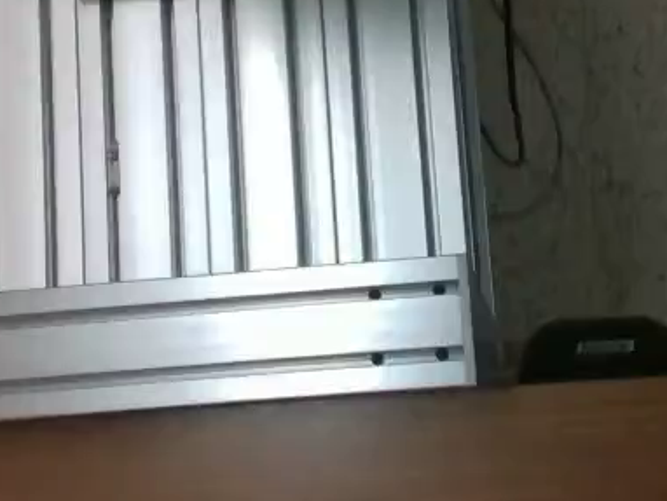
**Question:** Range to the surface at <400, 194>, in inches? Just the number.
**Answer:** 19.5

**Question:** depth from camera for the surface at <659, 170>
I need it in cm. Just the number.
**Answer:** 126.5

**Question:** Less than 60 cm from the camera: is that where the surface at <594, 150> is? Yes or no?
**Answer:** No

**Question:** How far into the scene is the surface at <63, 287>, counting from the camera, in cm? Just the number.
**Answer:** 50.7

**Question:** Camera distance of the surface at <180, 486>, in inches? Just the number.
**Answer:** 21.7

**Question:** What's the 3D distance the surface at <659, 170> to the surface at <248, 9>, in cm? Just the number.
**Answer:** 86.3

